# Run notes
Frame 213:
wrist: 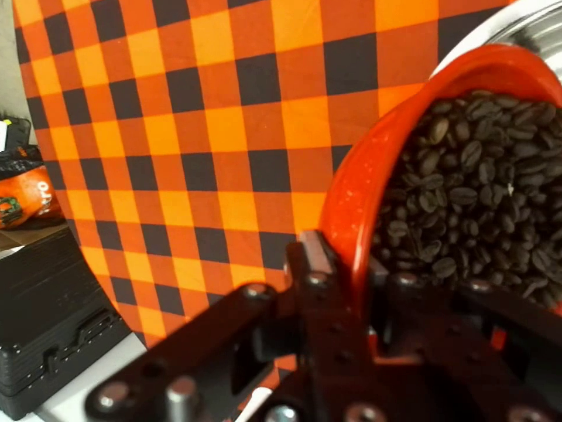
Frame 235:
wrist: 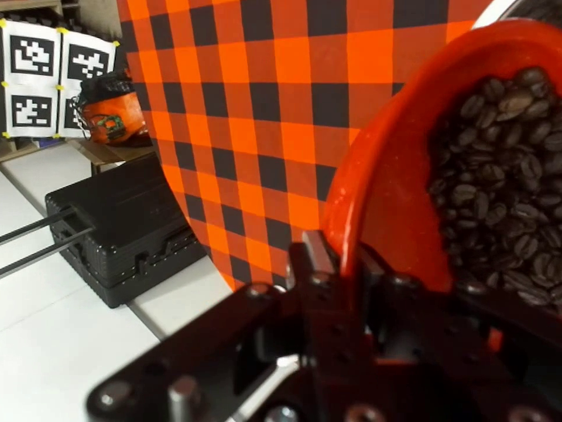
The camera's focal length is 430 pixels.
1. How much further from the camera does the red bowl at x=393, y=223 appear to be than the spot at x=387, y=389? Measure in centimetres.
approx. 12.8 cm
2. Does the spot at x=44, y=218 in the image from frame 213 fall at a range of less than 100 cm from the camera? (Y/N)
N
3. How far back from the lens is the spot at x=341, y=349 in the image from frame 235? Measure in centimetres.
approx. 9.2 cm
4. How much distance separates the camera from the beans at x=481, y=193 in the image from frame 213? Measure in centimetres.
approx. 19.3 cm
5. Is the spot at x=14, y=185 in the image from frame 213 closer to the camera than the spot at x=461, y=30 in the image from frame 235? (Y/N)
N
